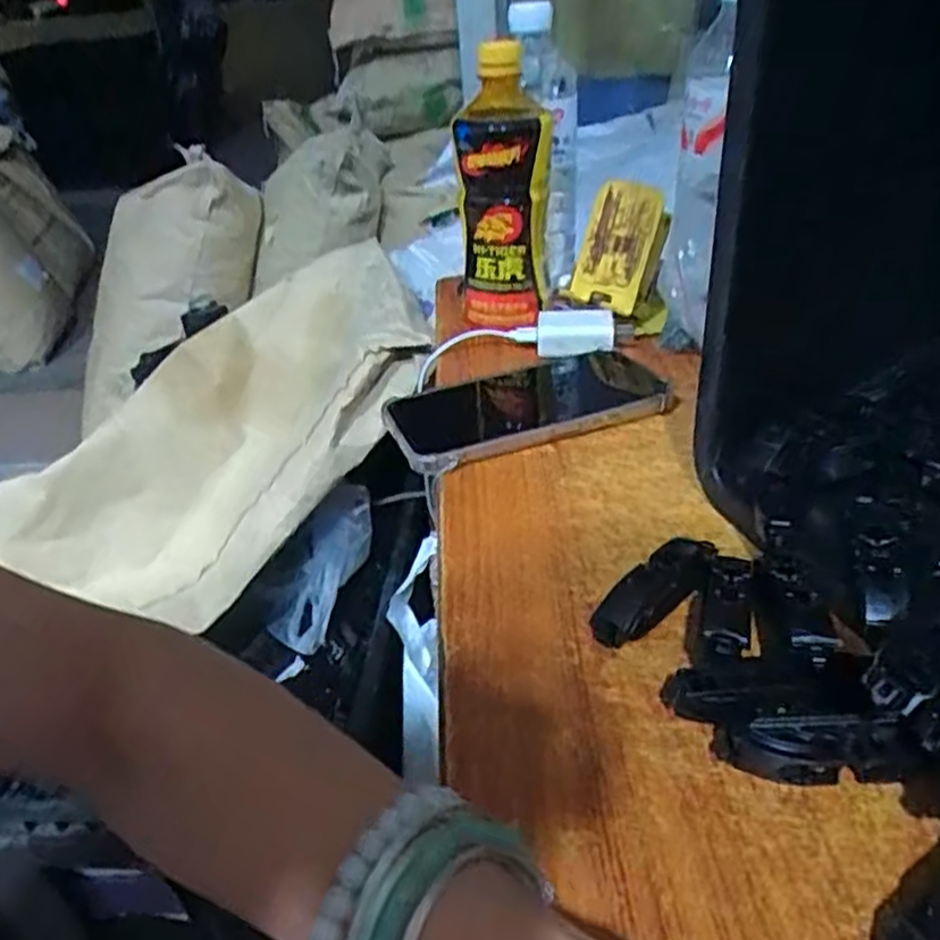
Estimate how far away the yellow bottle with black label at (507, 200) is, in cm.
56.3
